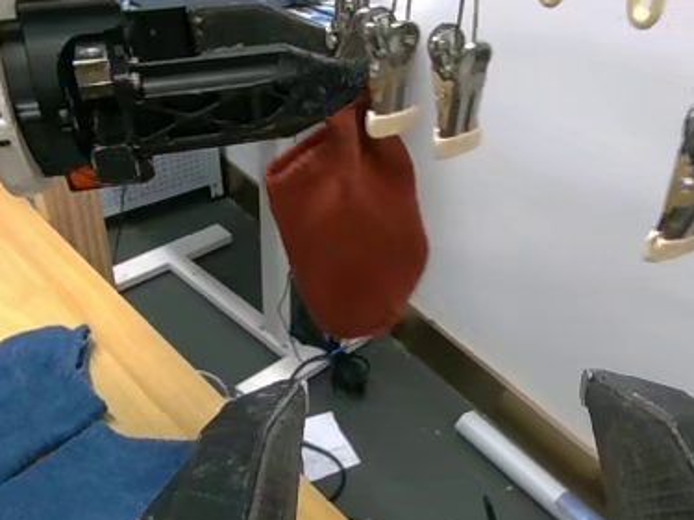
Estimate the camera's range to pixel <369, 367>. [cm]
Pixel <369, 367> has a depth from the camera of 128.3 centimeters.

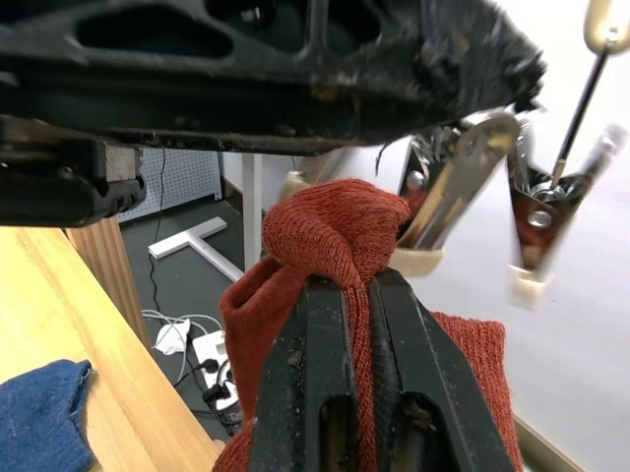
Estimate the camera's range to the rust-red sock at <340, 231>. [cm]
The rust-red sock at <340, 231> has a depth from the camera of 9.3 centimeters.

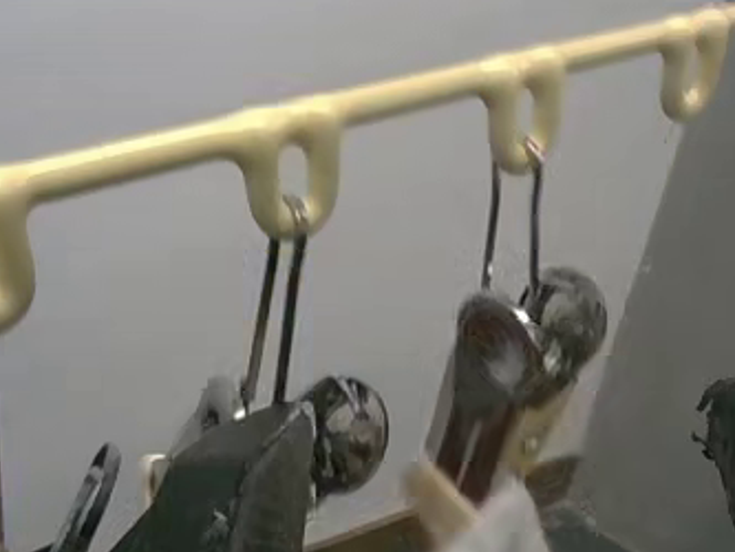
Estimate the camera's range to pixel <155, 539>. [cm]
Pixel <155, 539> has a depth from the camera of 7.1 centimeters.

